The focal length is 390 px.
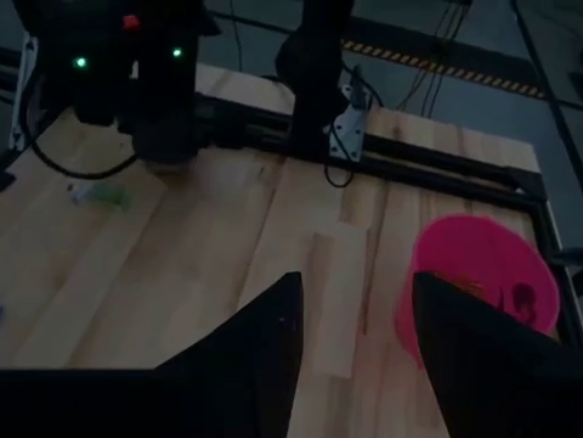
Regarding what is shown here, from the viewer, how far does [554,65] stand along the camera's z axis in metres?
2.810

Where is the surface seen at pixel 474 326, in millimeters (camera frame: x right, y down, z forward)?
(33, 20, 69)

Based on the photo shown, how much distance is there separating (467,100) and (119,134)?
2258mm

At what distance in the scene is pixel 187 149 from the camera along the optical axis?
451mm

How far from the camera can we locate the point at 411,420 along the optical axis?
0.381 m

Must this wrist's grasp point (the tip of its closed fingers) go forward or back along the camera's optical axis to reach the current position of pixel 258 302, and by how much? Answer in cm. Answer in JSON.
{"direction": "back", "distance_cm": 2.2}

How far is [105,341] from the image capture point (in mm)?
403

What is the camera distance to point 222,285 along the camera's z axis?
0.455m

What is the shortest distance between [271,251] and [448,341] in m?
0.416

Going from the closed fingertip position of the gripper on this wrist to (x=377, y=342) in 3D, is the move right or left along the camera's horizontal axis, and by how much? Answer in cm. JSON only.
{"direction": "right", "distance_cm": 7.5}

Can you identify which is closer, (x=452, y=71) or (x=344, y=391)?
(x=344, y=391)

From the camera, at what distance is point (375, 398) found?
1.285 feet

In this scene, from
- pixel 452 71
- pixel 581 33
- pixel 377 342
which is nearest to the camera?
pixel 377 342

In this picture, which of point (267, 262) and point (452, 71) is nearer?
point (267, 262)

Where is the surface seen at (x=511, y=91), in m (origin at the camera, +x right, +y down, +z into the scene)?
(1.440, -0.831, 2.457)

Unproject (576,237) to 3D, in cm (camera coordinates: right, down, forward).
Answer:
(132.9, 8.8, 172.4)

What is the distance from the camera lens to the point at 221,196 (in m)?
0.537

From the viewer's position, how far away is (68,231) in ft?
1.568

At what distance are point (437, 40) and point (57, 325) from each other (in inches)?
113.98

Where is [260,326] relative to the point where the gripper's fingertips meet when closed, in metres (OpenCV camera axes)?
(-0.025, 0.000, -0.036)

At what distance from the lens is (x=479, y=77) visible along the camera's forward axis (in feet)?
8.173

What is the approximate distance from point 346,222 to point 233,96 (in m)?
0.301

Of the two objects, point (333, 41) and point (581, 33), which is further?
point (581, 33)

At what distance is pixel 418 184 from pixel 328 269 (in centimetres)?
21.5

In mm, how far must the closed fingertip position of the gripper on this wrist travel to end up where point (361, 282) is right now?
378

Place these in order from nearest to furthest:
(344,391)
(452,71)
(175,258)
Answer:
(344,391) → (175,258) → (452,71)

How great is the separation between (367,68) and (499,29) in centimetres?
153.5
